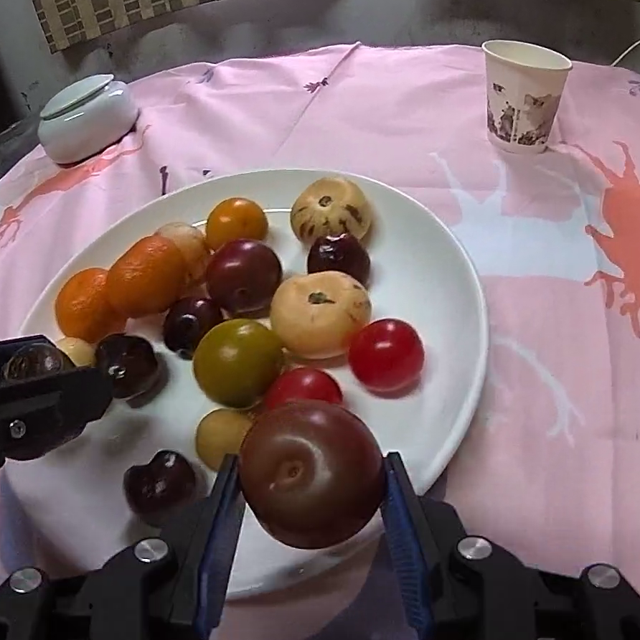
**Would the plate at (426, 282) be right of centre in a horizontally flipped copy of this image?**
no

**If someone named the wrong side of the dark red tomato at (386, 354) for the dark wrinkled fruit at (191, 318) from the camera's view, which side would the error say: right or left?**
right

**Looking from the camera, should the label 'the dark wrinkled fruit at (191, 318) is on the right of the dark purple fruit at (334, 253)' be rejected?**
yes

